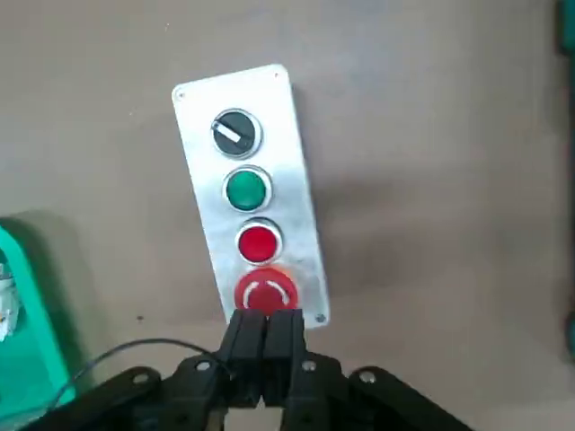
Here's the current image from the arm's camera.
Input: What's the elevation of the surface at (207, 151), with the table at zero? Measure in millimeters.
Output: 69
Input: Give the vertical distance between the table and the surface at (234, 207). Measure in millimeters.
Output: 79
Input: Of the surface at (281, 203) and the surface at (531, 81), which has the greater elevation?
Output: surface at (281, 203)
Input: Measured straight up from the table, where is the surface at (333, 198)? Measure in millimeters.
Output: 0
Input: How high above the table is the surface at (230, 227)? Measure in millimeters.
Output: 69
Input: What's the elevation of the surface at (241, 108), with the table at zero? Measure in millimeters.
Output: 76
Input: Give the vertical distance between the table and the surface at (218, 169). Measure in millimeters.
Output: 70
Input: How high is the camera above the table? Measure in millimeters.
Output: 279
